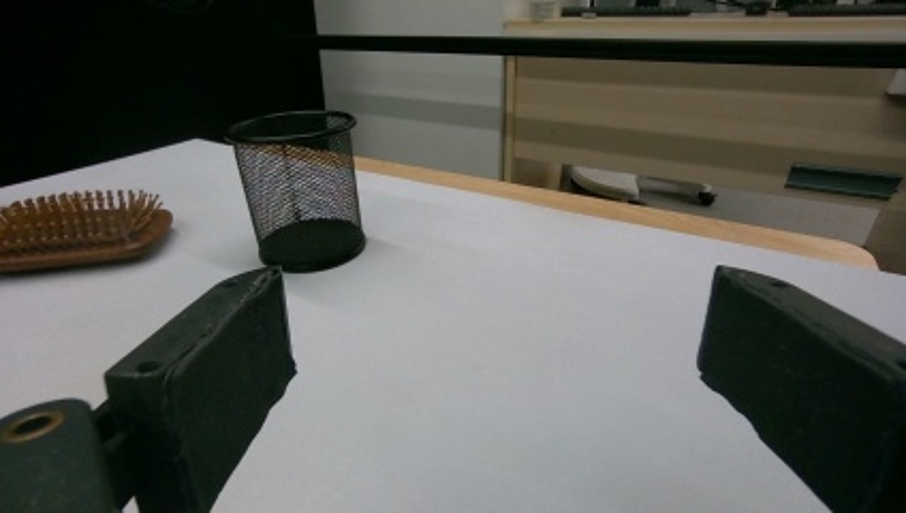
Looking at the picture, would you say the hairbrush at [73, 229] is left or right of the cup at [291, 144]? Left
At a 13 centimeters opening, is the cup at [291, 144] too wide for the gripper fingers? Nope
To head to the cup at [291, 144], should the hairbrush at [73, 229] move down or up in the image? Up
